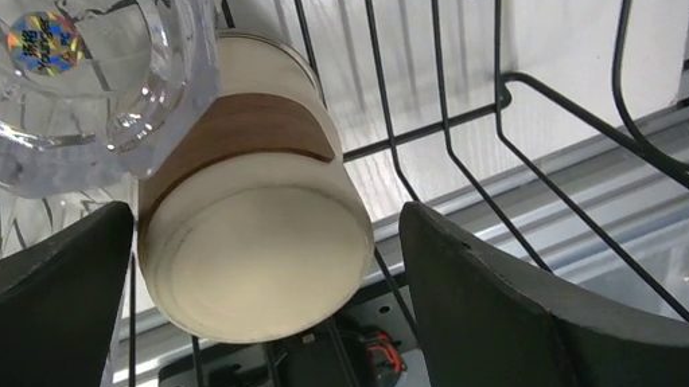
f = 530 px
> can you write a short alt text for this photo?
a white cup with a brown band sits between dark gripper fingers on a wire rack, next to a clear piece with a shiny sticker.
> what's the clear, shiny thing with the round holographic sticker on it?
a clear glass or plastic cup
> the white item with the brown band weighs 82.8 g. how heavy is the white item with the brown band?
82.8 g
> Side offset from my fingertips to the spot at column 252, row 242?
left 0.3cm
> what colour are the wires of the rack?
the rack wires are black.
